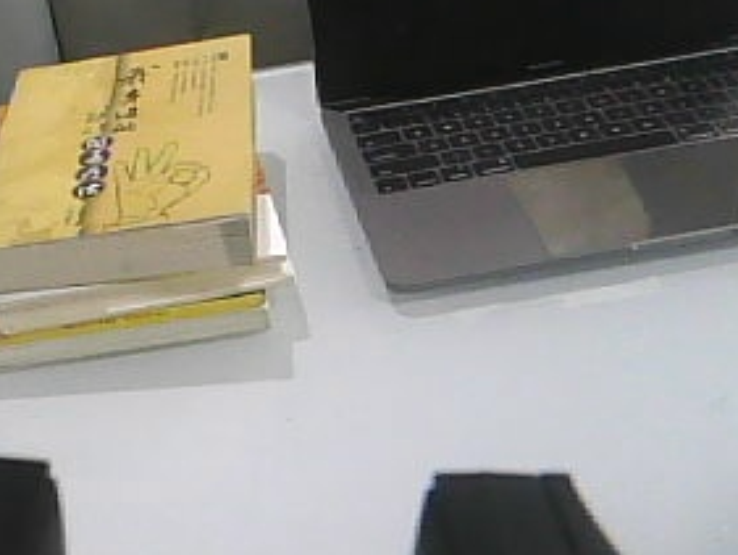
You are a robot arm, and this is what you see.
(1) Say the depth of the laptop at (589,27).
Solution: 83.0 centimeters.
(2) Depth of the surface at (87,30) from the viewer?
Solution: 114.2 centimeters.
(3) How far away from the viewer does the surface at (623,506) sit?
Solution: 53.0 centimeters.
(4) Can you tell how far the surface at (463,540) is from the camera?
Solution: 10.2 centimeters.
(5) Determine the additional camera distance of the surface at (101,40) over the surface at (718,261).
Solution: 48.2 centimeters.
